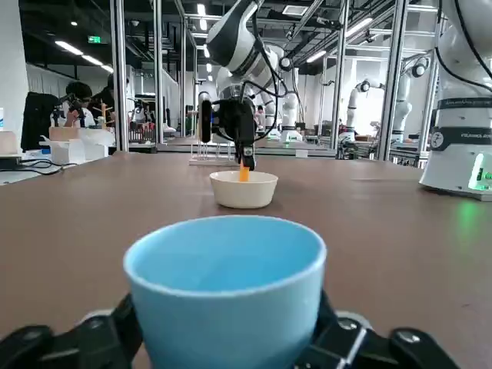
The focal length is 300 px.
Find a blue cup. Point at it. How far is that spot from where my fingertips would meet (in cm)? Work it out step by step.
Where the fingertips would meet: at (231, 285), depth ≈ 15.6 cm
Blue cup: at (226, 322), depth ≈ 8.3 cm
Forward = object depth - fingertip depth = 8.3 - 15.6 = -7.3 cm
Right of the fingertips ≈ 0.2 cm
Down from the fingertips ≈ -1.3 cm
Straight-line distance = √(forward² + right² + down²) = √((-7.3)² + 0.2² + (-1.3)²) = 7.4 cm
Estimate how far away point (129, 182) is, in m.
0.672
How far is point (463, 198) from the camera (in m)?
0.626
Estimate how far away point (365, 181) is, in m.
0.784
